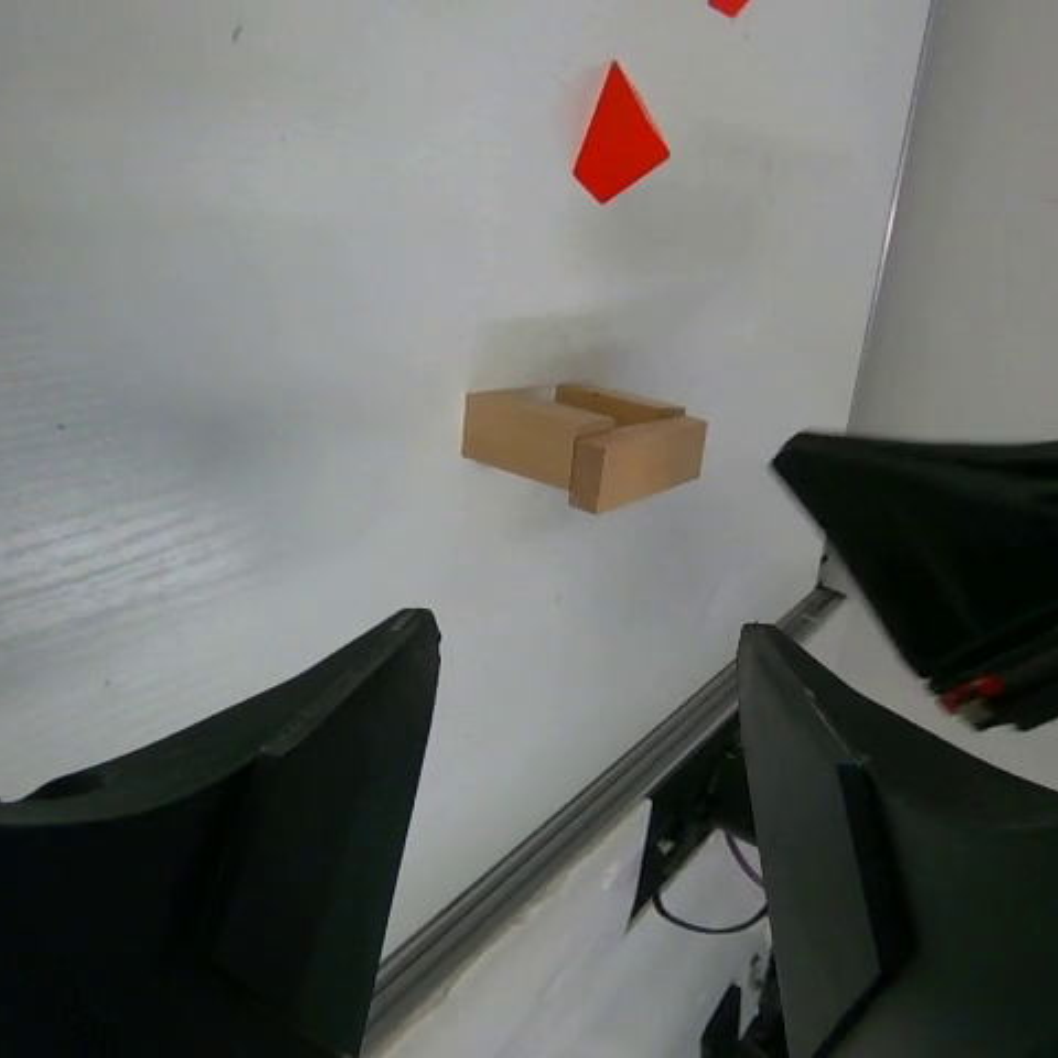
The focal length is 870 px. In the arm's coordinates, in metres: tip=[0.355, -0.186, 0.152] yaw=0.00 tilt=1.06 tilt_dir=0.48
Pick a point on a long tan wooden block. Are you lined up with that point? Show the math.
Long tan wooden block: at (624, 463)
Where the gripper would land if lowered straight down: (125, 466)
Error right in the picture ≈ 0.137 m
Error up in the picture ≈ -0.031 m
Picture right, in the arm's axes = (cos(yaw), sin(yaw)) = (cos(0.00), sin(0.00)) = (1.000, 0.000)
Picture up, in the arm's axes = (-sin(yaw), cos(yaw)) = (0.000, 1.000)
Move = error right × picture right + error up × picture up = 0.137 × (1.000, 0.000) + (-0.031) × (0.000, 1.000) = (0.137, -0.031) m
New position = tip + move = (0.355, -0.186) + (0.137, -0.031) = (0.492, -0.217) m
Length of the move = √(0.137² + (-0.031)²) = 0.140 m
Lined up (within 0.02 m)? 0.140 ≥ 0.02, so no
